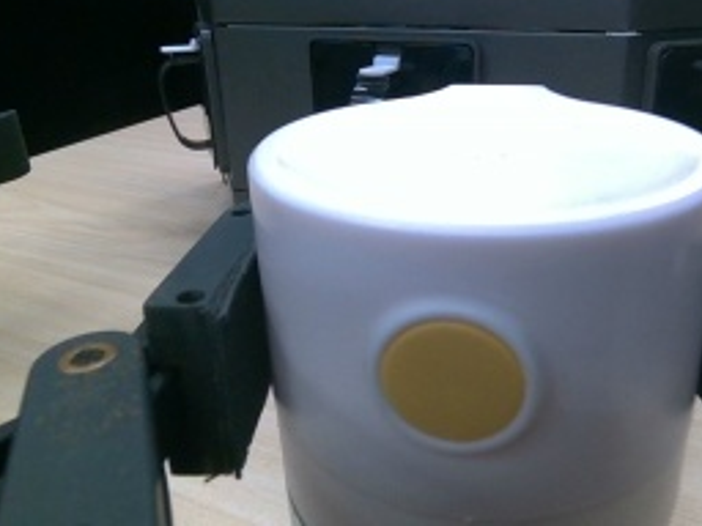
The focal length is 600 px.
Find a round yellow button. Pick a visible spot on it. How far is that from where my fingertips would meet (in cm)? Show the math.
Where the fingertips would meet: at (462, 232), depth ≈ 11.2 cm
Round yellow button: at (489, 349), depth ≈ 6.1 cm
Forward = object depth − fingertip depth = 6.1 − 11.2 = -5.1 cm
Right of the fingertips ≈ -0.1 cm
Down from the fingertips ≈ 0.9 cm
Total distance = √(forward² + right² + down²) = √((-5.1)² + (-0.1)² + 0.9²) = 5.2 cm
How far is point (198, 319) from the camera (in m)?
0.069
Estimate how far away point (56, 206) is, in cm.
42.2
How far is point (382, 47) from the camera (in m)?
0.248
